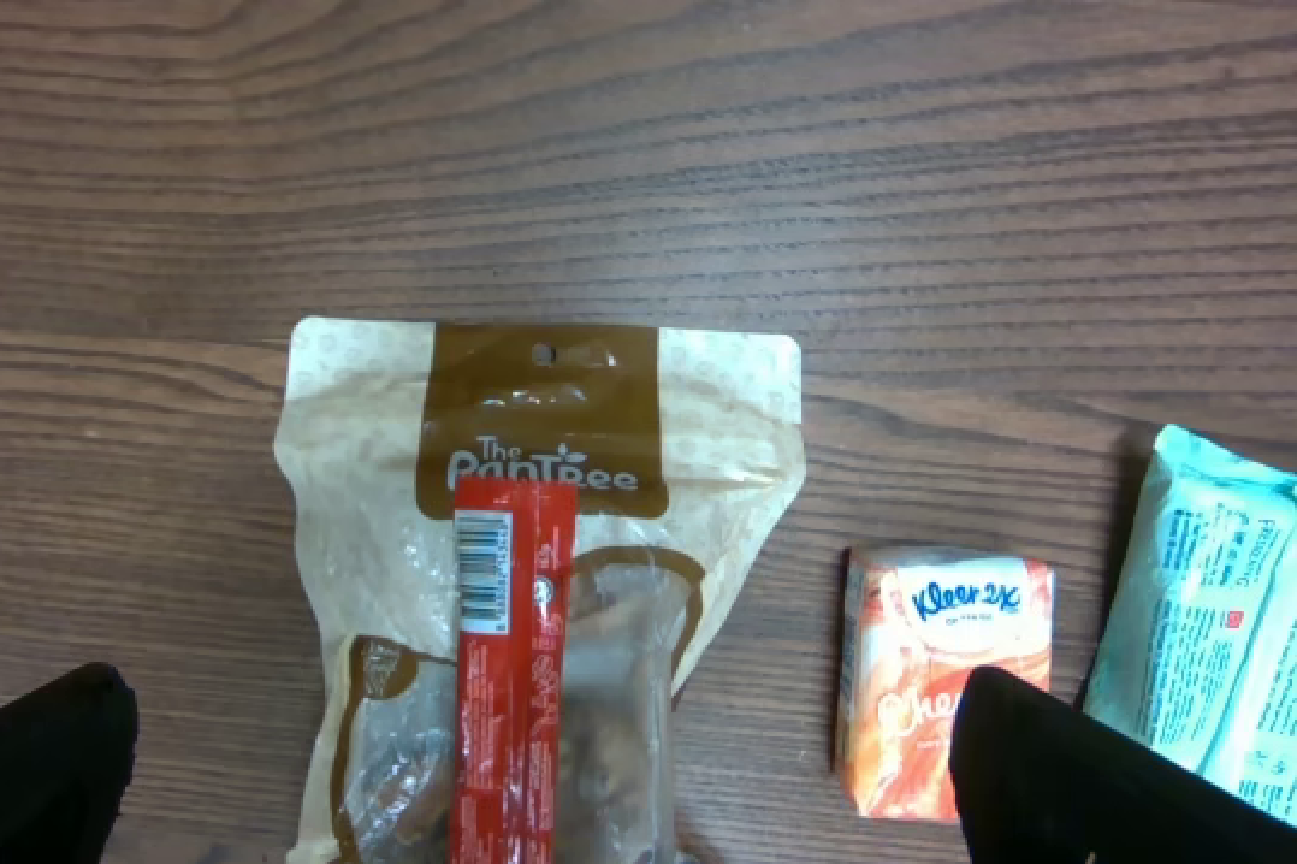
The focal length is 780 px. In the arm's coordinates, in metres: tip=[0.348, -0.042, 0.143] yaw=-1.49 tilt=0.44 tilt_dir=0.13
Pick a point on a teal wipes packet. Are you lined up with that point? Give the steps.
Teal wipes packet: at (1197, 672)
Where the gripper would land: (540, 555)
Error right in the image: about 0.185 m
Error up in the image: about -0.032 m
Image right, in the arm's axes = (cos(yaw), sin(yaw)) = (cos(-1.49), sin(-1.49)) = (0.081, -0.997)
Image up, in the arm's axes = (-sin(yaw), cos(yaw)) = (0.997, 0.081)
Move = error right * image right + error up * image up = 0.185 * (0.081, -0.997) + (-0.032) * (0.997, 0.081) = (-0.017, -0.187) m
New position = tip + move = (0.348, -0.042) + (-0.017, -0.187) = (0.331, -0.229) m
Length of the move = sqrt((-0.017)^2 + (-0.187)^2) = 0.188 m
Lined up (within 0.02 m)? 0.188 >= 0.02, so no
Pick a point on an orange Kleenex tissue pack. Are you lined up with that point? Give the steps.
Orange Kleenex tissue pack: at (946, 612)
Where the gripper would land: (540, 555)
Error right in the image: about 0.114 m
Error up in the image: about -0.016 m
Image right, in the arm's axes = (cos(yaw), sin(yaw)) = (cos(-1.49), sin(-1.49)) = (0.081, -0.997)
Image up, in the arm's axes = (-sin(yaw), cos(yaw)) = (0.997, 0.081)
Move = error right * image right + error up * image up = 0.114 * (0.081, -0.997) + (-0.016) * (0.997, 0.081) = (-0.007, -0.115) m
New position = tip + move = (0.348, -0.042) + (-0.007, -0.115) = (0.341, -0.157) m
Length of the move = sqrt((-0.007)^2 + (-0.115)^2) = 0.115 m
Lined up (within 0.02 m)? 0.115 >= 0.02, so no
